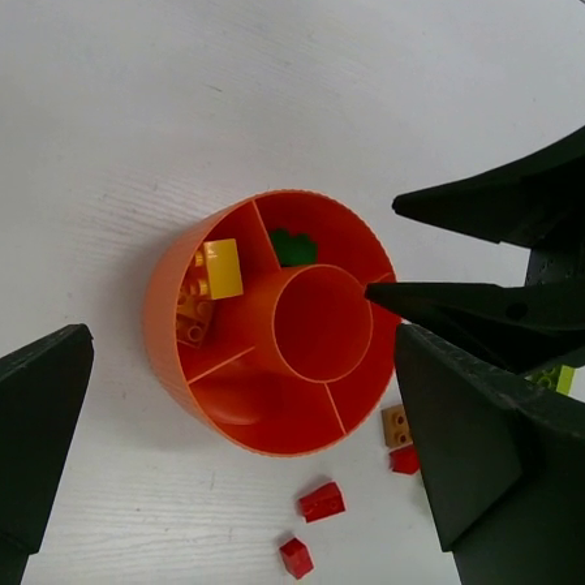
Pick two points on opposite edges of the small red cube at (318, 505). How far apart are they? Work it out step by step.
Actual span ≈ 3.2 cm
Opposite edges: (301, 514), (340, 495)
Span in the image = √((340 - 301)² + (514 - 495)²) = 43 px
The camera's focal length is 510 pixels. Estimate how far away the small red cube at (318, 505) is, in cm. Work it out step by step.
Distance from the camera = focal length · actual span / span in the image = 510 · 3.2 / 43 = 38.0 cm
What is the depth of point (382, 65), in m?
0.440
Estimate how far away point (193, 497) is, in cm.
35.1
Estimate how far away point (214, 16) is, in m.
0.370
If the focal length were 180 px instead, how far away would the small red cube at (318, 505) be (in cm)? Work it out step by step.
Distance from the camera = focal length · actual span / span in the image = 180 · 3.2 / 43 = 13.4 cm
